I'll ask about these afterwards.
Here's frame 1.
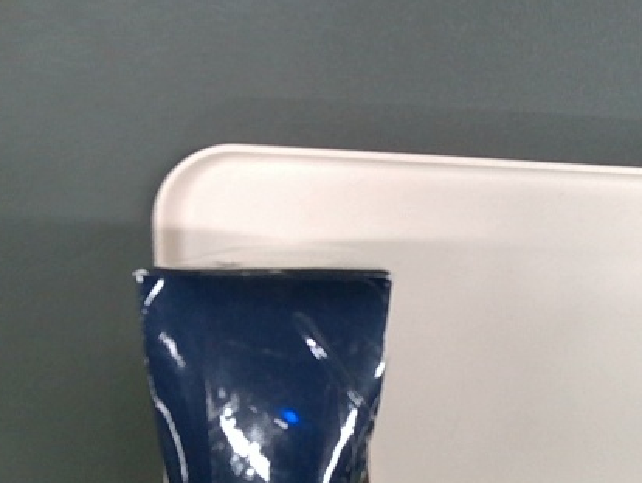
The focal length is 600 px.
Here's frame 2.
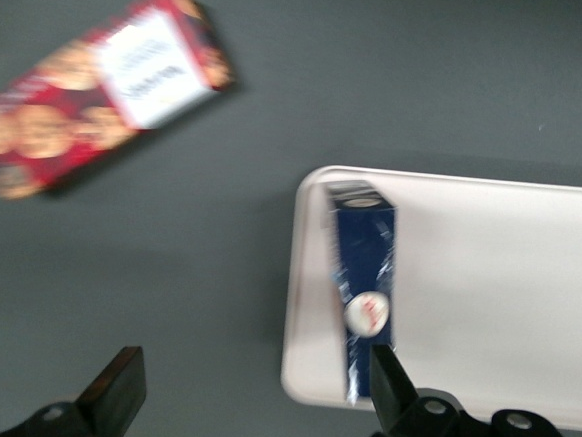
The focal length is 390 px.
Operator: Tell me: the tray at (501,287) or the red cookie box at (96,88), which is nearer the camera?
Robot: the red cookie box
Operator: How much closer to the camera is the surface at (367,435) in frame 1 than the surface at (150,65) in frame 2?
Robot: 20.4 centimeters
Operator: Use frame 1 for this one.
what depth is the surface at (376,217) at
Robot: 24.6 centimeters
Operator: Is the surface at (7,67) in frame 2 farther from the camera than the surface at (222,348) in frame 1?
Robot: yes
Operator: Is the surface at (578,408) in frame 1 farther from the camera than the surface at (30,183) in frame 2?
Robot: no
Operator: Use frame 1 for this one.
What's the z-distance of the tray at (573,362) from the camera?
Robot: 26.4 centimeters
